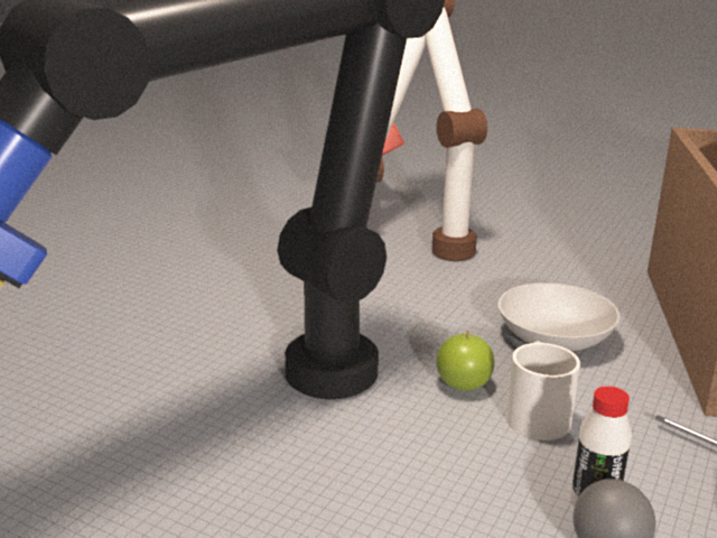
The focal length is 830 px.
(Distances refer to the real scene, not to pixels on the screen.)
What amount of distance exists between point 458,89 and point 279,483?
65.1 centimetres

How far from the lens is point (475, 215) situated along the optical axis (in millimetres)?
1430

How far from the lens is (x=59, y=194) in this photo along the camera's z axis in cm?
149.6

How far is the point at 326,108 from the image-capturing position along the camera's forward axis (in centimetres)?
212.5

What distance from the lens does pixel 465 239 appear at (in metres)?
1.24

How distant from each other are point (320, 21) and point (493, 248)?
0.64m

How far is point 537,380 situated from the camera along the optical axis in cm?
81.4

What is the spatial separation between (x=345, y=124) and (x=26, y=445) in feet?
1.46

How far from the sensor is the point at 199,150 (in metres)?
1.76

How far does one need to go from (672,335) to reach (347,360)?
0.43 meters

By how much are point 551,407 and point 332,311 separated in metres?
0.25

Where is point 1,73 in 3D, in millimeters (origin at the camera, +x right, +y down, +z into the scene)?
(-1023, -561, 2430)

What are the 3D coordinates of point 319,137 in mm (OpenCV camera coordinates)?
(-86, -296, 1871)

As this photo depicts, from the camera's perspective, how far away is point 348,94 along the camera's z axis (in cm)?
81.9

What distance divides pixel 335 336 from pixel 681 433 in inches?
14.83

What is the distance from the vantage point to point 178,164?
167.0cm

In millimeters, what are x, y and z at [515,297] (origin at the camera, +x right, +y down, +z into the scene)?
(204, 37, 1070)

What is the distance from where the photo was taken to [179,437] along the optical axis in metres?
0.84
